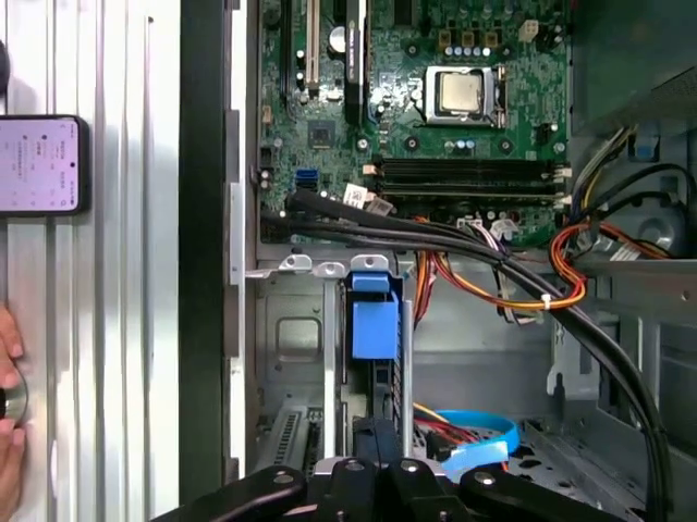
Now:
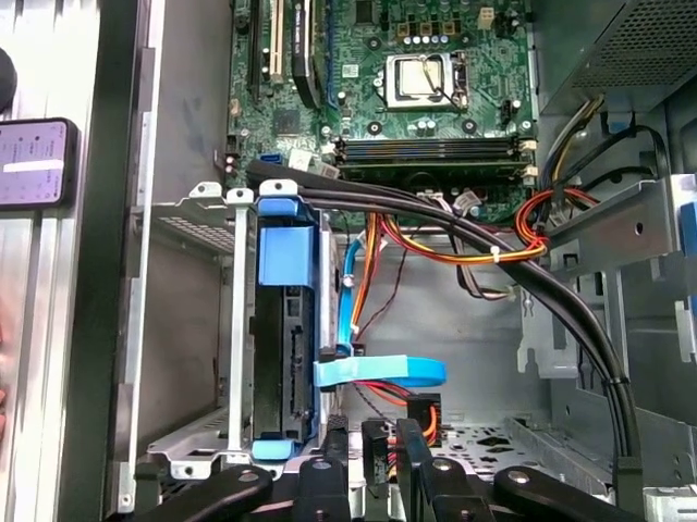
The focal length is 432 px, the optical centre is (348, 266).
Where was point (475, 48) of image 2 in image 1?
[515, 62]
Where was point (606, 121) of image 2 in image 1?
[633, 144]
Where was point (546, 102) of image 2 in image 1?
[580, 125]
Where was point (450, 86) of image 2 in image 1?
[490, 104]
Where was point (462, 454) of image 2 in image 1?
hidden
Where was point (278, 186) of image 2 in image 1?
[369, 261]
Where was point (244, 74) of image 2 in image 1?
[275, 76]
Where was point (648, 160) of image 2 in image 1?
[668, 185]
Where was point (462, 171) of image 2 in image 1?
[501, 199]
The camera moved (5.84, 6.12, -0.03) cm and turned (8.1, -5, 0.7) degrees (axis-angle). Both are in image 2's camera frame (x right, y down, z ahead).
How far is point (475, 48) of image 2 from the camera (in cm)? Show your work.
Match in image 1: (515, 62)
Lens distortion: small
Without the rotation = (515, 62) rotated by (-8.1, 5, -0.7) degrees = (547, 124)
Shift in y = 124 - 48 = 76 px
Pixels from centre = 124 - 266 = -142 px
Depth = (focal length × move down - pixels from centre × move ahead) / shift = (432 × 6.12 - (-142) × (-0.03)) / 76 = (2643.84 - 4.26) / 76 = 2639.58 / 76 = 34.7 cm
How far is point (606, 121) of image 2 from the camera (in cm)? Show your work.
Match in image 1: (633, 144)
Lens distortion: small
Without the rotation = (633, 144) rotated by (-8.1, 5, -0.7) degrees = (679, 198)
Shift in y = 198 - 121 = 77 px
Pixels from centre = 198 - 266 = -68 px
Depth = (focal length × move down - pixels from centre × move ahead) / shift = (432 × 6.12 - (-68) × (-0.03)) / 77 = (2643.84 - 2.04) / 77 = 2641.8 / 77 = 34.3 cm
